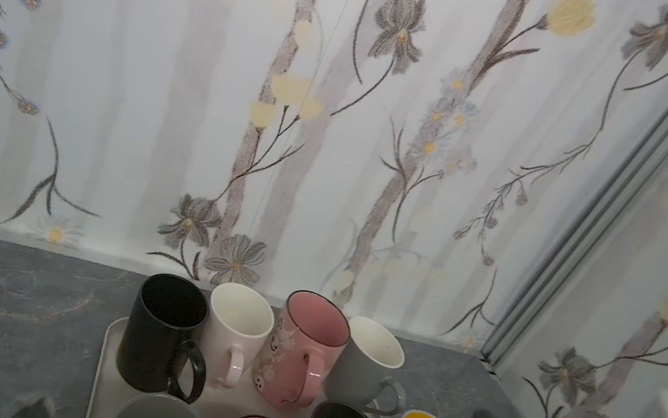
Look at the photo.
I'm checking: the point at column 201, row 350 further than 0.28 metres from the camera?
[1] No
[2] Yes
2
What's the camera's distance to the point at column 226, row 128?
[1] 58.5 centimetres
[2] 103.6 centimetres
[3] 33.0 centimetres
1
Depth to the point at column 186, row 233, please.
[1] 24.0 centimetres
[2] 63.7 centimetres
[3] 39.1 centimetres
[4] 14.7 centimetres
2
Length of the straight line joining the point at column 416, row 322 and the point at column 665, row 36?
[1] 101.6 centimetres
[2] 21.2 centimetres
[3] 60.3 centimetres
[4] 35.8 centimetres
3
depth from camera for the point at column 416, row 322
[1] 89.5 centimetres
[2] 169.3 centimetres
1
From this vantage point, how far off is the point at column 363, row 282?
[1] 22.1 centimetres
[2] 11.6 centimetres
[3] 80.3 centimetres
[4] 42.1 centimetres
3
